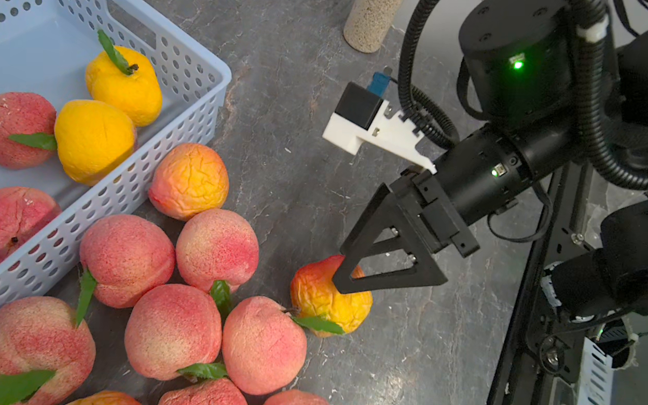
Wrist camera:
Operator: the depth at point 347,288? Roughly is fine.
Robot: approximately 27 cm
Operator: Which would the camera see as farther away: point 614,110 or point 395,376?
Robot: point 395,376
Operator: I want the one farther from the camera, point 568,13 or point 350,148.
Robot: point 350,148
Operator: Checking: how far is point 395,376 from point 568,13? Roughly is fine.
Robot: approximately 29 cm
Operator: From the camera, how far is point 184,245? Roughly is fine.
Robot: approximately 27 cm
Operator: is point 353,43 closer than 100 cm to the camera
True or false?
Robot: true
